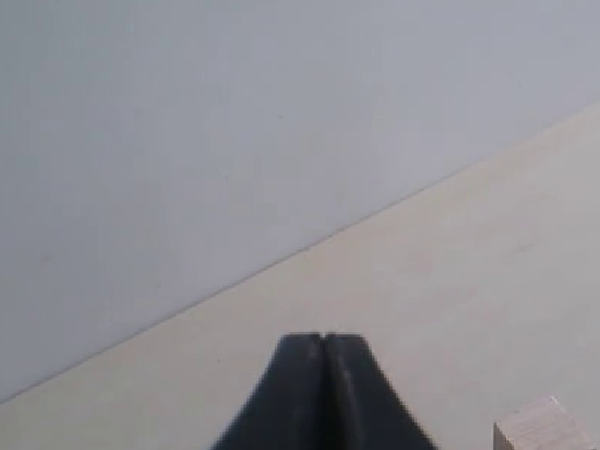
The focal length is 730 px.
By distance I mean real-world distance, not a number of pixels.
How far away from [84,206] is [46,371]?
16.9cm

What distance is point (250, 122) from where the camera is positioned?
0.662m

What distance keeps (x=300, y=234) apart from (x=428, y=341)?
0.183m

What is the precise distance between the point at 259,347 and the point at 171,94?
243 millimetres

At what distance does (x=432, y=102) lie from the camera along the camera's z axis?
771mm

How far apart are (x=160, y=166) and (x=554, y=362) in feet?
1.234

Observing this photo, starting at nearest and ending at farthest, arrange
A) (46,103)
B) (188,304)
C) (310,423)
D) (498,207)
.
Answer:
(310,423), (46,103), (188,304), (498,207)

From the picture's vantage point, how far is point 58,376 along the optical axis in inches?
27.12

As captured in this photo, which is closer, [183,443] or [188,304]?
[183,443]

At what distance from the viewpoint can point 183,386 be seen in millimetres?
658

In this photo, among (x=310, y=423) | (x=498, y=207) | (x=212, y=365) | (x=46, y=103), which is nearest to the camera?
(x=310, y=423)

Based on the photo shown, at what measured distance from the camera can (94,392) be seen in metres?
0.668

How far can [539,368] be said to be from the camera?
0.621 meters

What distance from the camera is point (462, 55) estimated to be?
760 mm

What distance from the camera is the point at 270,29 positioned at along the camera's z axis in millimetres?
623

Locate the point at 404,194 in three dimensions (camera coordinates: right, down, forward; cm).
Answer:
(11.8, -3.4, 82.2)

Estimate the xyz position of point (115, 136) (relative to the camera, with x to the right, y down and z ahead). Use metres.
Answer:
(-0.150, -0.072, 0.599)

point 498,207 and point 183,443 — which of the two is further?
point 498,207

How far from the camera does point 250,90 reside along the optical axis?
645 mm

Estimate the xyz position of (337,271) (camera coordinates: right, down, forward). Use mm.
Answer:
(38, 48, 747)

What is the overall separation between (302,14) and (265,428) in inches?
22.99

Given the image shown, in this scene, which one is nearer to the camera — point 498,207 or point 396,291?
point 396,291

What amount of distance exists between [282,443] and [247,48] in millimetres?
567
